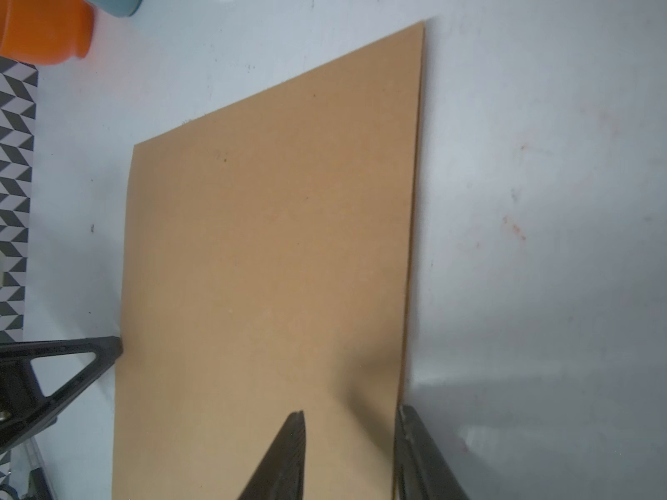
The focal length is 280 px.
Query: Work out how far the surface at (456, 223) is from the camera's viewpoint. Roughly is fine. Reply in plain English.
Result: Roughly 9cm from the viewpoint.
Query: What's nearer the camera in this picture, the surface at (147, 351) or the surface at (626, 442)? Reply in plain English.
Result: The closer one is the surface at (626, 442).
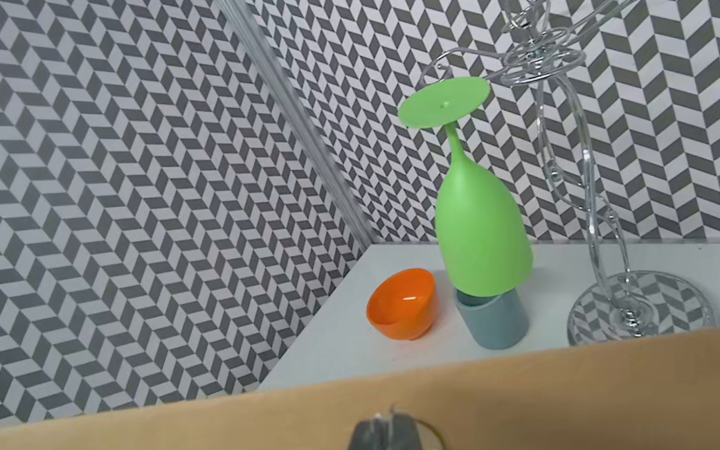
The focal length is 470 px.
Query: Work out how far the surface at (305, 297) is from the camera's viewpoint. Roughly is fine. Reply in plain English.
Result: Roughly 93cm from the viewpoint.
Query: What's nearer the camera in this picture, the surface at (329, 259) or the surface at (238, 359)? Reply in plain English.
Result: The closer one is the surface at (238, 359).
